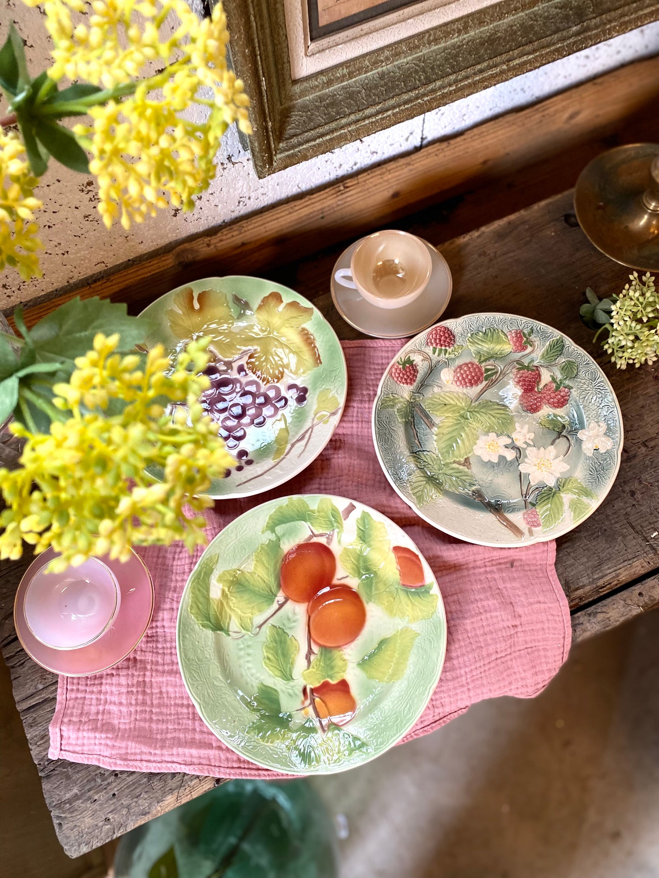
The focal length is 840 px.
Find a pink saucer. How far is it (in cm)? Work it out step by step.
Position in the image: (114, 635)
Endpoints: (28, 652), (153, 594)
Size in pixels = √((153 - 28)² + (652 - 594)²) = 138 px
Actual size ≈ 10.6 cm
Distance = focal length × actual size / size in pixels = 840 × 10.6 / 138 = 64.5 cm
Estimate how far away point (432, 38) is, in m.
0.63
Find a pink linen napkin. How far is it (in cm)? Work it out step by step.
Position in the image: (470, 586)
Endpoints: (52, 722), (554, 543)
Size in pixels = √((554 - 52)² + (722 - 543)²) = 533 px
Actual size ≈ 42.3 cm
Distance = focal length × actual size / size in pixels = 840 × 42.3 / 533 = 66.7 cm
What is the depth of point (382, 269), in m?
0.74
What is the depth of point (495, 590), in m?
0.68
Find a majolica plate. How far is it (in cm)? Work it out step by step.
Position in the image: (311, 634)
Endpoints: (293, 773), (329, 497)
Size in pixels = √((329 - 293)² + (773 - 497)²) = 278 px
Actual size ≈ 21.6 cm
Distance = focal length × actual size / size in pixels = 840 × 21.6 / 278 = 65.3 cm
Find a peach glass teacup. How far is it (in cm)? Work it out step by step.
Position in the image: (388, 269)
Endpoints: (335, 280), (431, 259)
Size in pixels = √((431 - 335)² + (280 - 259)²) = 98 px
Actual size ≈ 8.4 cm
Distance = focal length × actual size / size in pixels = 840 × 8.4 / 98 = 72.0 cm
